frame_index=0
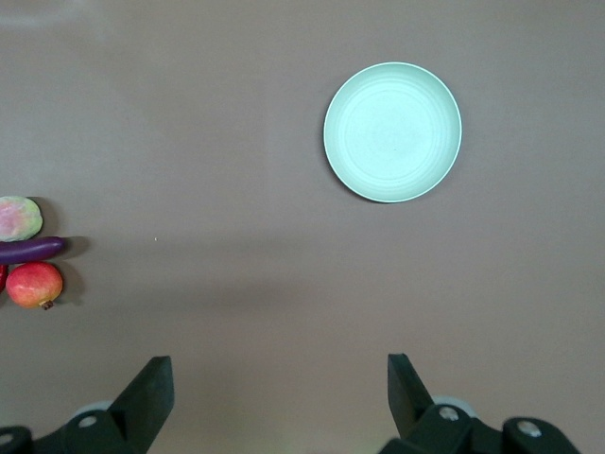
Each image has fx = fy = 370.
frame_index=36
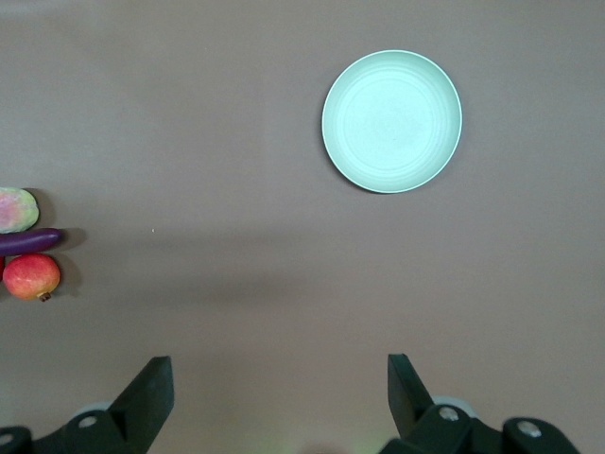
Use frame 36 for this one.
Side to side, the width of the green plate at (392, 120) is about 0.227 m.
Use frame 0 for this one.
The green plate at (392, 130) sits 0.613 m from the camera.
